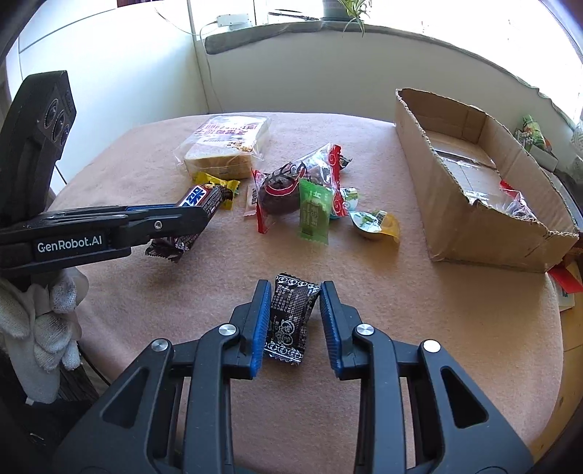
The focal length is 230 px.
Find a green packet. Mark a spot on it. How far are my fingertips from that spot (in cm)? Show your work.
Where the fingertips would meet: at (294, 292), depth ≈ 12.9 cm
Green packet: at (313, 212), depth ≈ 14.6 cm
Ahead = object depth - fingertip depth = 14.6 - 12.9 = 1.7 cm
Right of the fingertips ≈ 1.3 cm
Down from the fingertips ≈ -4.8 cm
Total distance = √(ahead² + right² + down²) = √(1.7² + 1.3² + (-4.8)²) = 5.3 cm
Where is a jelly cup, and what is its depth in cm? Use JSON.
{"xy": [375, 226], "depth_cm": 14.6}
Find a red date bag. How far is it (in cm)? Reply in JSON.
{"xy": [292, 182], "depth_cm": 14.7}
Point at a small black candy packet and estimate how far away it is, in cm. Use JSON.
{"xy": [290, 321], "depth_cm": 11.0}
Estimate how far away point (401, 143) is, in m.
0.25
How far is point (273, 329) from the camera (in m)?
0.11
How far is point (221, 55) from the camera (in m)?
0.58
